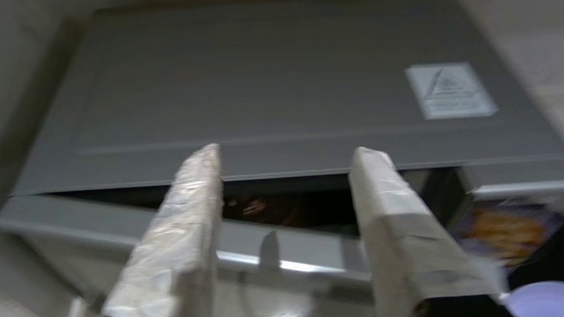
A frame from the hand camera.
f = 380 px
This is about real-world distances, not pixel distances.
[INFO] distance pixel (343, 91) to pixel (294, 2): 0.225 m
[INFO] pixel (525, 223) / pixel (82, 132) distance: 0.428 m
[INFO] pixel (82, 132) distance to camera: 0.361 m
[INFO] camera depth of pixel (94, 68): 0.447 m
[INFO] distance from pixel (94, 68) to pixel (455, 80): 0.414 m
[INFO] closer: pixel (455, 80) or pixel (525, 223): pixel (525, 223)
